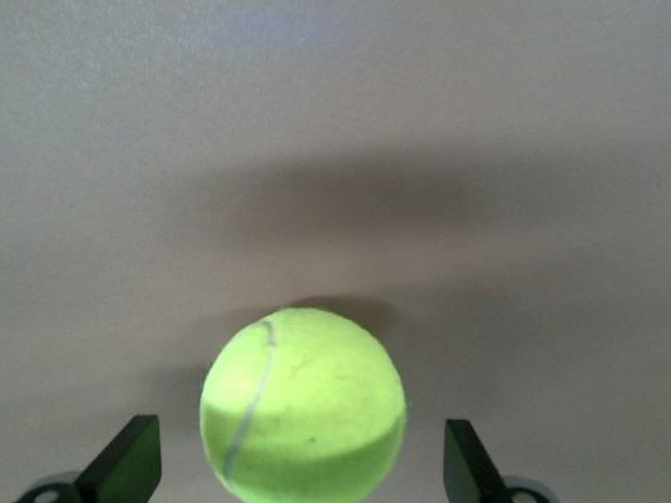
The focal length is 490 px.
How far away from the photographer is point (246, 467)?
0.141 meters

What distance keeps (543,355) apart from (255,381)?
12.5cm

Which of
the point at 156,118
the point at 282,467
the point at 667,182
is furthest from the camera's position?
the point at 667,182

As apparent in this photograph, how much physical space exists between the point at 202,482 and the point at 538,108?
20.0 cm

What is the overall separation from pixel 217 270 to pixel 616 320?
163 mm

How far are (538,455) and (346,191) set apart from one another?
14.8cm

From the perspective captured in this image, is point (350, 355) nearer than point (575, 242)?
Yes

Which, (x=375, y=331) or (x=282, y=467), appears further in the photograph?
(x=375, y=331)

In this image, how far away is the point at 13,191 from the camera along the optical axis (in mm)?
167

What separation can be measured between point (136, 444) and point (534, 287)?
152mm

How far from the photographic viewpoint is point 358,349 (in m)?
0.154

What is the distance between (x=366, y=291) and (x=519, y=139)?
79 millimetres

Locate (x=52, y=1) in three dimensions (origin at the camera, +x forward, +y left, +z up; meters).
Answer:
(0.152, 0.089, 0.079)

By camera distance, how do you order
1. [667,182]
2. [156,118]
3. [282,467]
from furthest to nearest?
[667,182] → [156,118] → [282,467]

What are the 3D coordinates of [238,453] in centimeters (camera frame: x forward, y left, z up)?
(14.1, 2.8, -5.9)

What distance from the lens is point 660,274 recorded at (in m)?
0.195

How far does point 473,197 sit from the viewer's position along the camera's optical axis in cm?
18.0

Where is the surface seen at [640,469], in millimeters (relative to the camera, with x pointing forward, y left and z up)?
(222, -141, -101)

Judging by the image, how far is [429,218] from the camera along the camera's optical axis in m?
0.181

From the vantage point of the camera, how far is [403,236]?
7.17 inches

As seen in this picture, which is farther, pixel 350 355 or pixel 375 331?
pixel 375 331

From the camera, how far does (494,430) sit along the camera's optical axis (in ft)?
0.687

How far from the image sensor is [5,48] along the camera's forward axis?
0.508 feet
